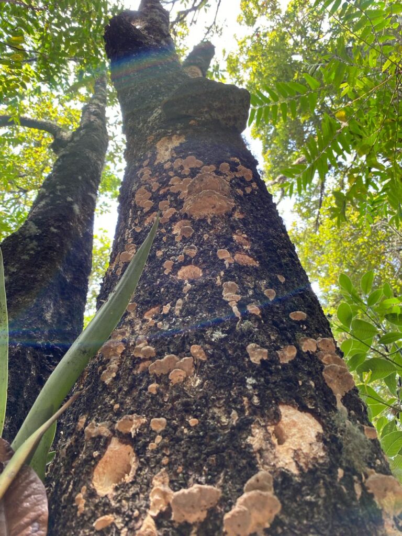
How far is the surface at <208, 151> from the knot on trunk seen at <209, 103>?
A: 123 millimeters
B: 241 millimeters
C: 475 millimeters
B
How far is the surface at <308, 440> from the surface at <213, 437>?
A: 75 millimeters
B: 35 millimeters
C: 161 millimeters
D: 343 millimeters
C
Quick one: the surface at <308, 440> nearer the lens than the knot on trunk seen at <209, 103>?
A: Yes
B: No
A
